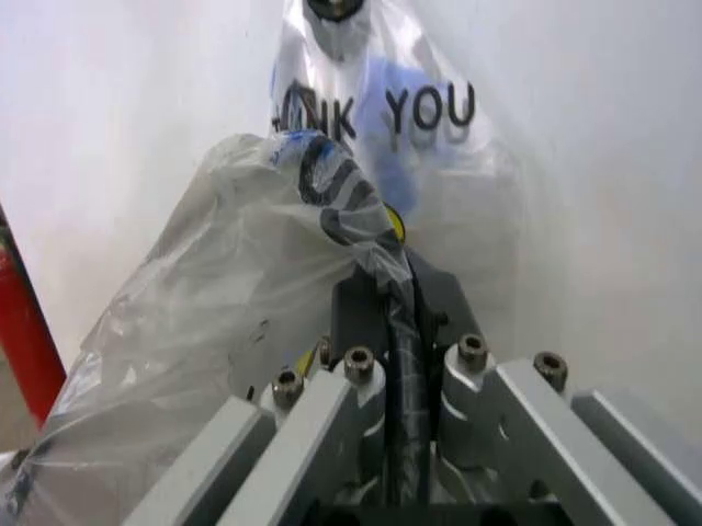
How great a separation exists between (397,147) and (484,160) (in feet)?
0.26

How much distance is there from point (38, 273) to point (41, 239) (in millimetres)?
69

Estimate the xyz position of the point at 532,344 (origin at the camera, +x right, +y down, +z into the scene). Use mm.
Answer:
(195, 61, 371)

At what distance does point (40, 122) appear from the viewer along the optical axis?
1.942ft

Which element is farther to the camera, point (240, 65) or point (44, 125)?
point (44, 125)

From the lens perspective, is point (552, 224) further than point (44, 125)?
No

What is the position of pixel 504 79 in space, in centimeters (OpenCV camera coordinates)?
(14.4, -12.9, 32.4)

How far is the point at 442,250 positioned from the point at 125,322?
0.26 meters

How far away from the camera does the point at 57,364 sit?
0.81 meters

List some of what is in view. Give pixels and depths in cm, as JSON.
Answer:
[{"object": "bag", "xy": [218, 317], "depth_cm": 16.0}]

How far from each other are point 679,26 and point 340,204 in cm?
31.7

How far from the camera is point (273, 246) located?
15.1 centimetres

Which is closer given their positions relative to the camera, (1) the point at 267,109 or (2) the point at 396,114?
(2) the point at 396,114

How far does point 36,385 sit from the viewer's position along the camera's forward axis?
31.32 inches

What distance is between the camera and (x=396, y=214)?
1.108 feet

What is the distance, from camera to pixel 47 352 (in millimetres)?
794

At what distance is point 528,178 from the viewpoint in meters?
0.34

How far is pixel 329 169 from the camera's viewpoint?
0.455 feet
